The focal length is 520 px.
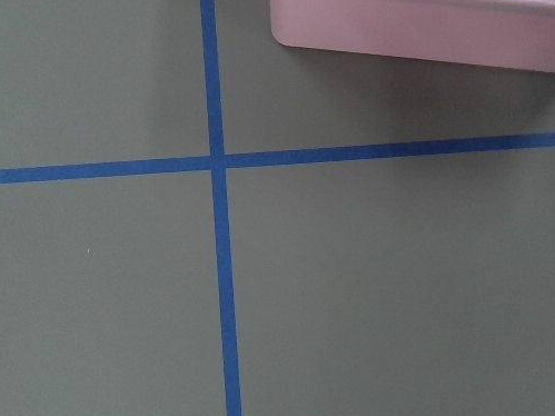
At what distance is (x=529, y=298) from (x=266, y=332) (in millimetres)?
182

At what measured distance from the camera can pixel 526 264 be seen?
0.36m

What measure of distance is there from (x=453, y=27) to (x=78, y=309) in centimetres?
29.6

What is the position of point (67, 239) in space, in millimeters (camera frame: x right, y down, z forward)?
(-143, 22, 346)

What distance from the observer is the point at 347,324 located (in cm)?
35.1

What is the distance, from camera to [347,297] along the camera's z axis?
353mm

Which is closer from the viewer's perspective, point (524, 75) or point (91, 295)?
point (91, 295)

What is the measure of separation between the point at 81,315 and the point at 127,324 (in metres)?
0.03

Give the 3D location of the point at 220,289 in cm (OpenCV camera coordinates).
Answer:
(-3.8, 5.5, 34.8)

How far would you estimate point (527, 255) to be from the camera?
36.4 cm

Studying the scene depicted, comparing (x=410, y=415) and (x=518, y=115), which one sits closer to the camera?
(x=410, y=415)

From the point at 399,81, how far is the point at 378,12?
8.0cm

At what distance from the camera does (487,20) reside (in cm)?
29.9

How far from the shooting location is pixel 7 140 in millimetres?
350

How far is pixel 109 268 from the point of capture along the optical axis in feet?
1.13

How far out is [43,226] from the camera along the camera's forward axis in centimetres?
34.6

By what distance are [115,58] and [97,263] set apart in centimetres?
14.4

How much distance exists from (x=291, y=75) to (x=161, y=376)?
0.23 metres

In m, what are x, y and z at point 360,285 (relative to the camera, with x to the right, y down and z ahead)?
(0.057, 0.053, 0.355)

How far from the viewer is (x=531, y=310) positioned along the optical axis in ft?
1.18
